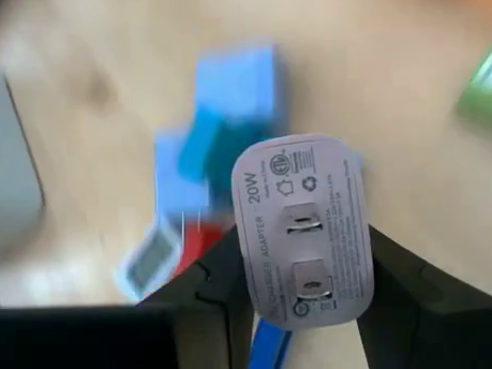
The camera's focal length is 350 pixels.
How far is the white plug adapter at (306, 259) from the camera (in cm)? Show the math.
True size ≈ 4.1 cm
Edges: (290, 137), (315, 327)
Size in the image = √((315 − 290)² + (327 − 137)²) = 192 px
Distance from the camera = focal length × true size / size in the image = 350 × 4.1 / 192 = 7.5 cm
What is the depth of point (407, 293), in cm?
6.3
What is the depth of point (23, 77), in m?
0.341
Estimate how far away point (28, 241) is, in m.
0.316
